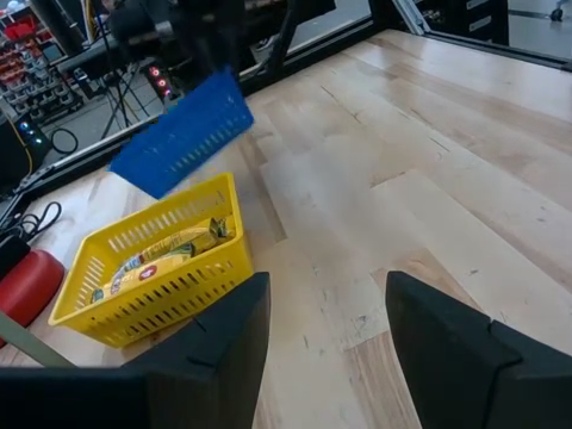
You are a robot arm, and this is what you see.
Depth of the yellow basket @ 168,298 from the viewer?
It's about 29 cm away.
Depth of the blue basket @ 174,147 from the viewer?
It's about 36 cm away.
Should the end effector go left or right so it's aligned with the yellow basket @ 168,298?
Left!
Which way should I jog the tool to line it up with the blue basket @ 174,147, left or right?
Easy: left.
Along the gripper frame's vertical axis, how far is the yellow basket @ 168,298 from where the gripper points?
About 10 cm down.
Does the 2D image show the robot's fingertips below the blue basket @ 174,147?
Yes.
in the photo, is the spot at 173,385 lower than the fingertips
Yes.
